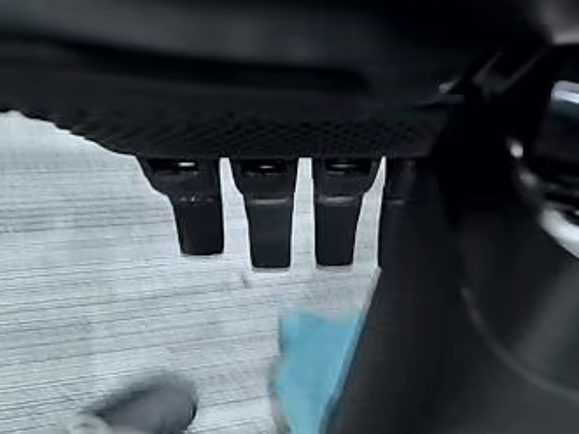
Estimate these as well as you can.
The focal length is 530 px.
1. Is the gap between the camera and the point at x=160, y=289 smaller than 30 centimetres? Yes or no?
No
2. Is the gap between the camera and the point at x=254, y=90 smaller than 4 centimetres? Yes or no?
No
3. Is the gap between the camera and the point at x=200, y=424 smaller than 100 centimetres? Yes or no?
Yes
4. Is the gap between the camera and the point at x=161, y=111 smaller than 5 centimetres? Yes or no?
No
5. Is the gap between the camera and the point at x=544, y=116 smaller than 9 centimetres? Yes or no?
Yes
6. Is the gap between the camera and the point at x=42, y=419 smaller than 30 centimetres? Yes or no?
No
